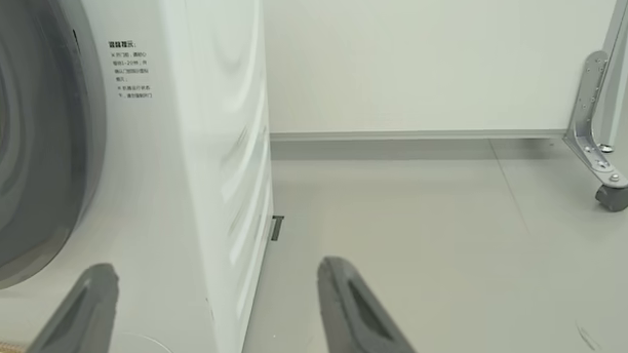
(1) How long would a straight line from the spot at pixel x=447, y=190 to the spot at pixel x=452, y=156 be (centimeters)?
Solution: 13.3 centimeters
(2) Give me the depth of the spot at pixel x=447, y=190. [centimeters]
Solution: 105.7 centimeters
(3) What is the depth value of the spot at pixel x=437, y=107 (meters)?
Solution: 1.082 meters
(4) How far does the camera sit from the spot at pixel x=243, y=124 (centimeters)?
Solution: 63.3 centimeters
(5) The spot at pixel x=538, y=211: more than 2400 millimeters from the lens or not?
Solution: no
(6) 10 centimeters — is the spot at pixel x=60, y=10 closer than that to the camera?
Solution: no
